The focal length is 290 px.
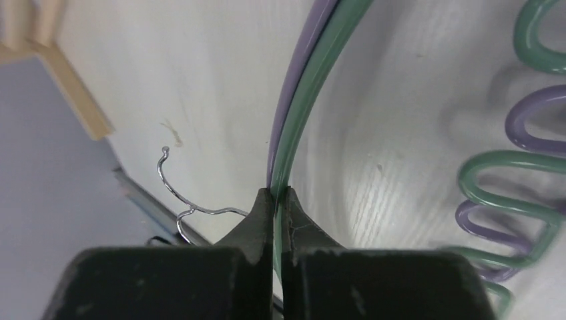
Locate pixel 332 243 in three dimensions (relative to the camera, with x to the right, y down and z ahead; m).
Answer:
(0.014, 0.023, 0.081)

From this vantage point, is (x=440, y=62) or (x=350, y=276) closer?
(x=350, y=276)

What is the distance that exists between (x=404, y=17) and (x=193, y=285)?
0.354 feet

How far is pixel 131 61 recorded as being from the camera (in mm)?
256

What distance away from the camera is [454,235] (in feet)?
0.45

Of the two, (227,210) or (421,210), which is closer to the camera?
(421,210)

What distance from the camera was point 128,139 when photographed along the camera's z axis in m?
0.39

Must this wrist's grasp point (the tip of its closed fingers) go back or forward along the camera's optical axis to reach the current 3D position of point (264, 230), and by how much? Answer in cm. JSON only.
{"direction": "back", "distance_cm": 6.0}

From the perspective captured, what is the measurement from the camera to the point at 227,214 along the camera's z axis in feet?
1.02

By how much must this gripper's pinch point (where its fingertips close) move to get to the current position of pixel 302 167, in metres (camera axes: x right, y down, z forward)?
(0.015, -0.013, 0.035)

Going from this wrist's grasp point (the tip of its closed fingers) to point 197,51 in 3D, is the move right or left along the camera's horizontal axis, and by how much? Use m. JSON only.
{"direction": "left", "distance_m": 0.053}

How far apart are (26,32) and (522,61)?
0.43m

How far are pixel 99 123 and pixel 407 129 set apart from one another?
1.382 ft

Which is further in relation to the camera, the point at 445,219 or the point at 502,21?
the point at 445,219

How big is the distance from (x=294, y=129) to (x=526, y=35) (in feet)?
0.25

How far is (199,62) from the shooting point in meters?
0.19

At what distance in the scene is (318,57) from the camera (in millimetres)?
94

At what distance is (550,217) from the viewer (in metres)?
0.10

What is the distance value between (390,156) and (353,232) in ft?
0.23

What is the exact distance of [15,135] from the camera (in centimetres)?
43.9

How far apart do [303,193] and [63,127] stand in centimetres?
48.8

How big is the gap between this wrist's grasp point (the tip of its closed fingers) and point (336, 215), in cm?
5.7

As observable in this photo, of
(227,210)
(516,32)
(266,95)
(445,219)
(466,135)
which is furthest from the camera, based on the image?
(227,210)

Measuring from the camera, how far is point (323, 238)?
0.08 meters

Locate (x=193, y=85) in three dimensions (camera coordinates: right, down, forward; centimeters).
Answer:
(-6.5, -5.6, 21.3)

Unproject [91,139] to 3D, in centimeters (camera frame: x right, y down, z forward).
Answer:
(-35.3, -4.1, 53.1)

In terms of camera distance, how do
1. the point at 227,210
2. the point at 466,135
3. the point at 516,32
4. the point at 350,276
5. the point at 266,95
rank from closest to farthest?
1. the point at 350,276
2. the point at 516,32
3. the point at 466,135
4. the point at 266,95
5. the point at 227,210
